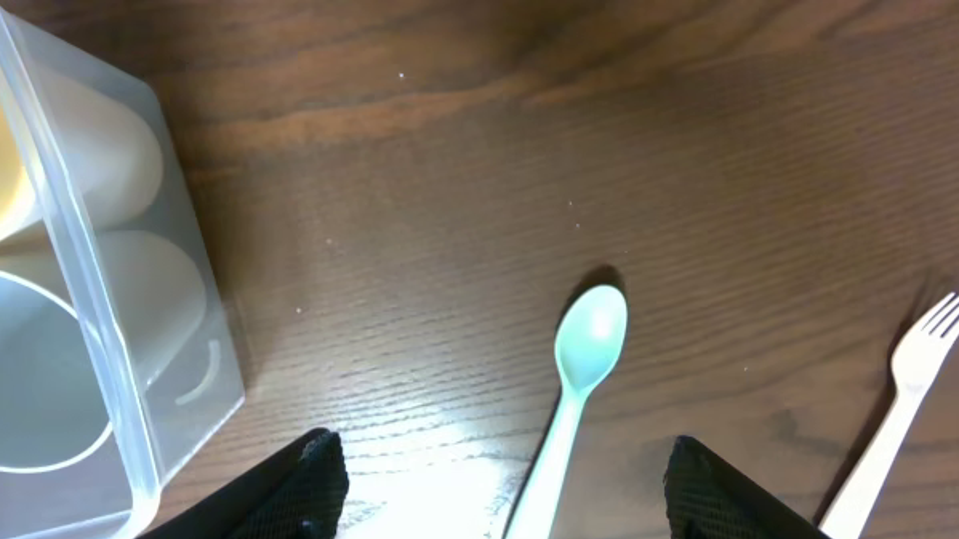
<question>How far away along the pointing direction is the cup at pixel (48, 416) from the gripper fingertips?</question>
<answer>The cup at pixel (48, 416) is 7.6 centimeters ahead.</answer>
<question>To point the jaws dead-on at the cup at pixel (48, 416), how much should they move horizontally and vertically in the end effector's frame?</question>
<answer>Move the gripper 16.2 centimeters to the left and 4.9 centimeters down.</answer>
